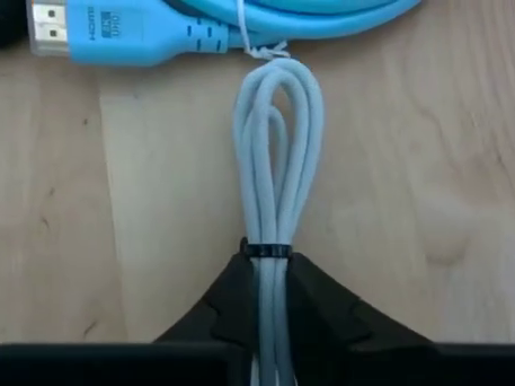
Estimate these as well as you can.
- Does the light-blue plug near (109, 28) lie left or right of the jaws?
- Left.
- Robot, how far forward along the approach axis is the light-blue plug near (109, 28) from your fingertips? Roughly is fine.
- I'd say 2 centimeters.
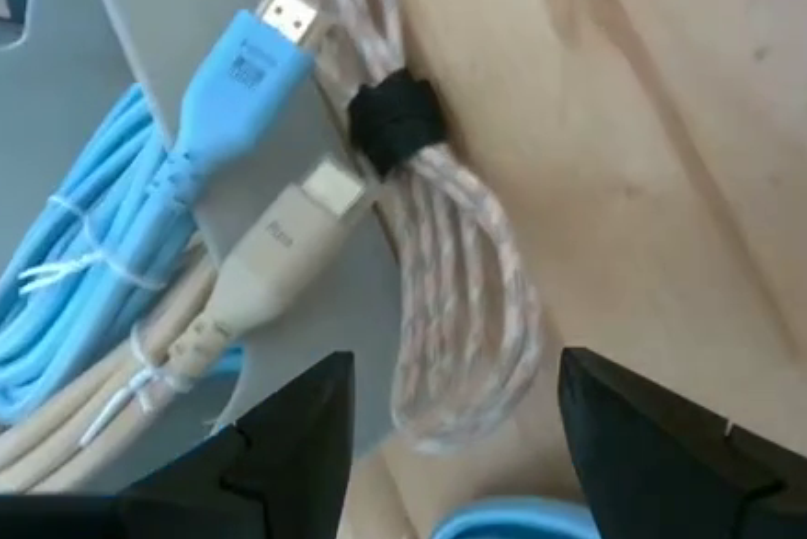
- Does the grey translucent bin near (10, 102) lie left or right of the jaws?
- Left.
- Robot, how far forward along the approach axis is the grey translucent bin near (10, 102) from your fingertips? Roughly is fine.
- I'd say 16 centimeters.
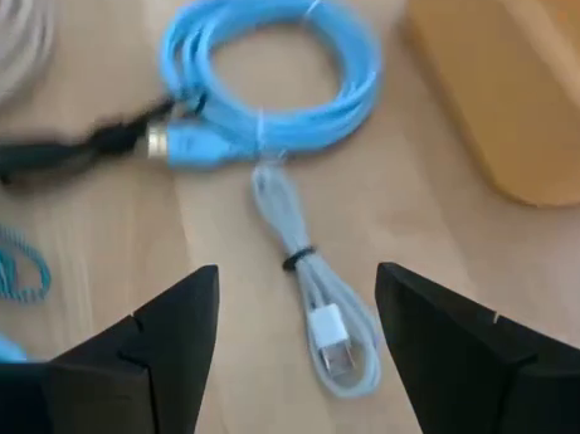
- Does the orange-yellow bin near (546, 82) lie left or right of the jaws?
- Right.
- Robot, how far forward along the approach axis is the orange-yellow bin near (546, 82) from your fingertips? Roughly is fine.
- I'd say 9 centimeters.
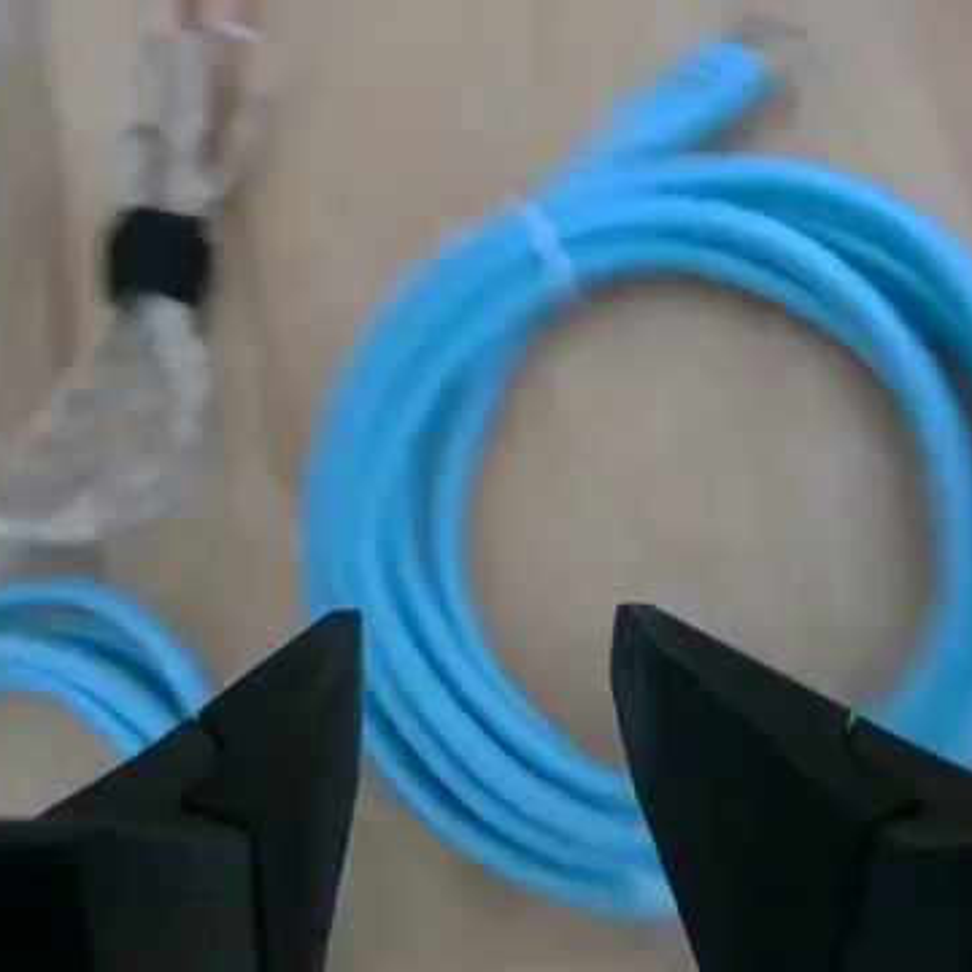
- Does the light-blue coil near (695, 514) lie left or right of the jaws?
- Right.
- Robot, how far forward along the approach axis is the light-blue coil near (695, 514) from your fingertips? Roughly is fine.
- I'd say 6 centimeters.
